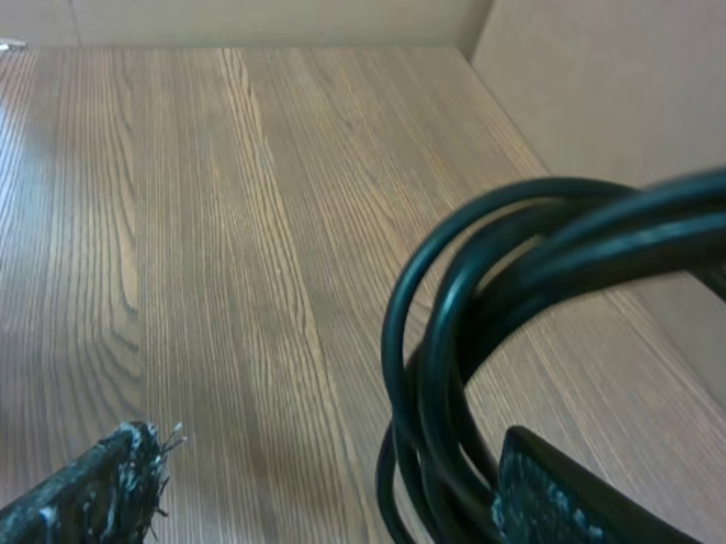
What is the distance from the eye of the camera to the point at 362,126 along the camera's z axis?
2.248 ft

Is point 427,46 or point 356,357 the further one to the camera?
point 427,46

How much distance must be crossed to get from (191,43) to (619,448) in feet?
2.531

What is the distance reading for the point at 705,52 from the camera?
1.594 feet

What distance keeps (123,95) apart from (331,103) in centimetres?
28.5

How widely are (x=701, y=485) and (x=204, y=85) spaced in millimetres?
733

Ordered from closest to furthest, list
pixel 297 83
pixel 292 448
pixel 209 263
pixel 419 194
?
pixel 292 448 < pixel 209 263 < pixel 419 194 < pixel 297 83

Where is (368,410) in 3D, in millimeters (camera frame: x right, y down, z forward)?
(4, 122, 434)

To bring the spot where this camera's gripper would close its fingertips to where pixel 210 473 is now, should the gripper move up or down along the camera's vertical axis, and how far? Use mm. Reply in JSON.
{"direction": "down", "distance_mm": 124}

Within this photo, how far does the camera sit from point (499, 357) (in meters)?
0.495

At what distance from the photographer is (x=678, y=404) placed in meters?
0.501

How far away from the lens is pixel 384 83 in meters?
0.763

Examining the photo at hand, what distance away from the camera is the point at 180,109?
64.0 cm

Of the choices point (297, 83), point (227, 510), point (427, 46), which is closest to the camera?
point (227, 510)

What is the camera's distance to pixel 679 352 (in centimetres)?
54.3

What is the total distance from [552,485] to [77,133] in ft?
2.164

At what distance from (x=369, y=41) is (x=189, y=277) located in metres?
0.563

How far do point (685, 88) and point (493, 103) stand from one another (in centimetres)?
31.2

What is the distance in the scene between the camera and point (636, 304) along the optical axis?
573mm

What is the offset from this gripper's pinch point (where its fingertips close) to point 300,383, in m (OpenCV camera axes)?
(-0.051, 0.065, 0.343)

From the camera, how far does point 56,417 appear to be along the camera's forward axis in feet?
1.243

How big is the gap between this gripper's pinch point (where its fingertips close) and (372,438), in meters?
0.343

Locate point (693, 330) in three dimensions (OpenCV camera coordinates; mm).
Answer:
(344, 61, 528)

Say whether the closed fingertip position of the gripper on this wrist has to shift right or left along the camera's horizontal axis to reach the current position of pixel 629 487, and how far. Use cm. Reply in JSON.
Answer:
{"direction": "right", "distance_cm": 23.8}

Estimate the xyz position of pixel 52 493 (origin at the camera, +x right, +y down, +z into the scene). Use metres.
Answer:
(-0.042, 0.030, 0.064)

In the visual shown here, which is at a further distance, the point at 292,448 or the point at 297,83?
the point at 297,83
